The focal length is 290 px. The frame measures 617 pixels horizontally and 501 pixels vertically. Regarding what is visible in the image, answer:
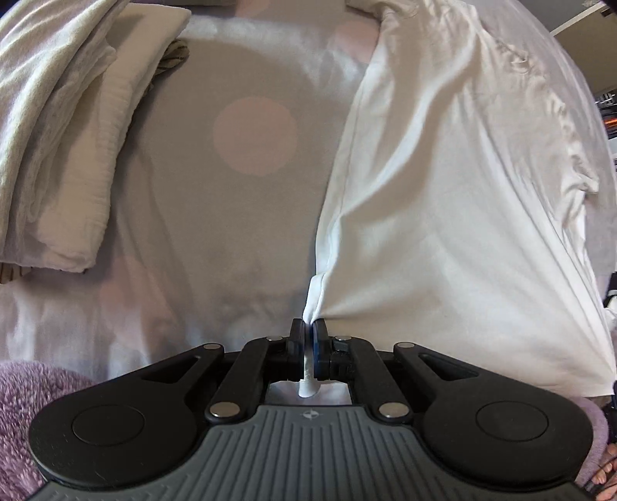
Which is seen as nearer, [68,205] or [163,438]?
[163,438]

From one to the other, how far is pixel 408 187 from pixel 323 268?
0.362ft

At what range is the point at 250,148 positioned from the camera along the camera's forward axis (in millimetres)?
213

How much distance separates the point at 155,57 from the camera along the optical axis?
5.99 inches

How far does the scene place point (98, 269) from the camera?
0.174m

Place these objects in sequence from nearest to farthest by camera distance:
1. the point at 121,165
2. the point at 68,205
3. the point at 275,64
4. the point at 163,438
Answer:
the point at 163,438 < the point at 68,205 < the point at 121,165 < the point at 275,64

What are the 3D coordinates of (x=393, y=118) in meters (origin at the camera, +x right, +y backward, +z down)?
(0.080, -0.245, -0.135)

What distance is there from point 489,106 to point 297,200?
317 mm

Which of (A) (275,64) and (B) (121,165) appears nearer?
(B) (121,165)

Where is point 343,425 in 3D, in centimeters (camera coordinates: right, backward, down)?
(0.7, -5.5, 3.7)

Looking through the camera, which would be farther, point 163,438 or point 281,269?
point 281,269

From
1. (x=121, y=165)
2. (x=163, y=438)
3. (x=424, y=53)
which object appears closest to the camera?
(x=163, y=438)

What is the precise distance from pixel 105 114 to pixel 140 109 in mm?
61

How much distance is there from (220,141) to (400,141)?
16.2cm

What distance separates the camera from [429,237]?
0.818 ft

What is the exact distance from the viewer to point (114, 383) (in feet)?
0.196

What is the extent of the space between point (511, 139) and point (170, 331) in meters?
0.462

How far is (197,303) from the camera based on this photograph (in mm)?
197

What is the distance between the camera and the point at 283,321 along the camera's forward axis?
21.3cm

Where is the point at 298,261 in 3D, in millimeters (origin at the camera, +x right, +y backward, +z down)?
(-8, -219, 2)

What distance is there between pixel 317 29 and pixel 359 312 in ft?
0.945

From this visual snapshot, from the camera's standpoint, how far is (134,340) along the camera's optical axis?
18.0cm

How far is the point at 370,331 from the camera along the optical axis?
0.218m
